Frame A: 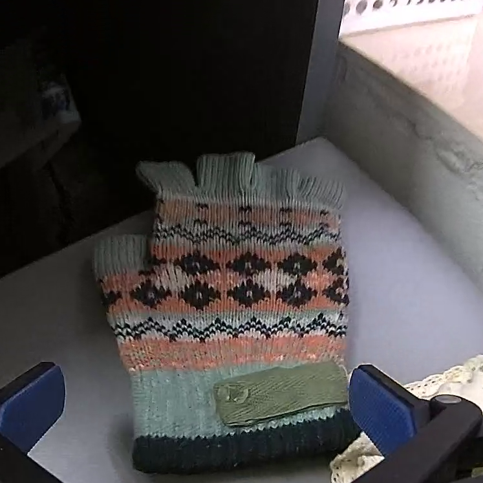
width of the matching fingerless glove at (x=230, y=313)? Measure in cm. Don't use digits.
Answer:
Ten centimetres.
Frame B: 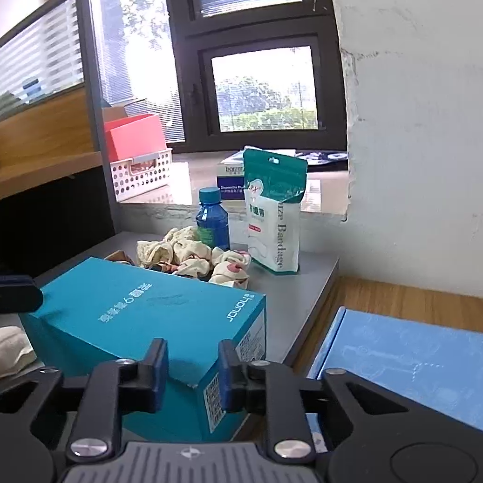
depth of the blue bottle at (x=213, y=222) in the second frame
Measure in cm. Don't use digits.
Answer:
Forty-five centimetres.
